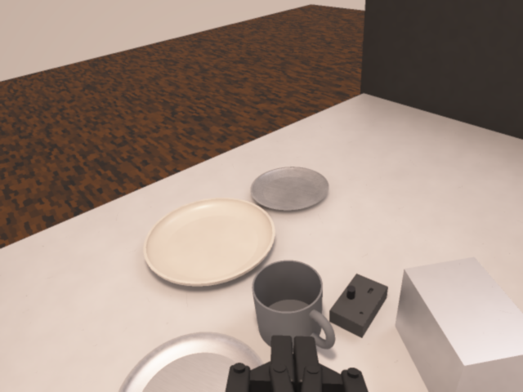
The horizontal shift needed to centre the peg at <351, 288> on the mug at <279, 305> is 7.9 centimetres.
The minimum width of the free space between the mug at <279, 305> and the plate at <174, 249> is 5.2 centimetres.
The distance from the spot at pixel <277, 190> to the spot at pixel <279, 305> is 26.4 centimetres.
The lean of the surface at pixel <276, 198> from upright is 90 deg.
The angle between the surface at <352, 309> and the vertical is 90 deg.
